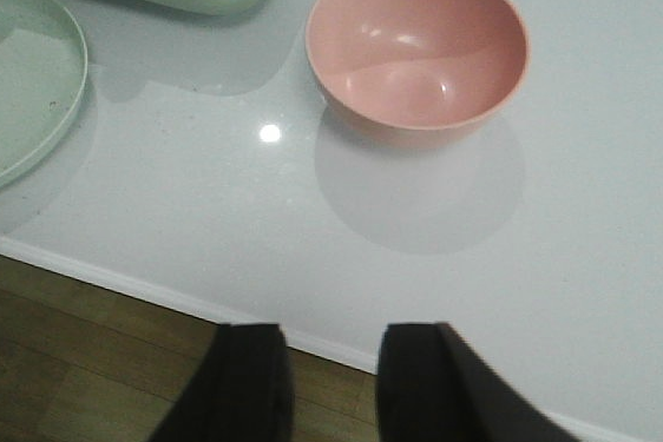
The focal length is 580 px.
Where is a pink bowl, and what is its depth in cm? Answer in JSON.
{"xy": [417, 46], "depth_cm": 39.5}
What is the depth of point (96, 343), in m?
1.126
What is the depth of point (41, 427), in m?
1.054
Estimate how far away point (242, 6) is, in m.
0.400
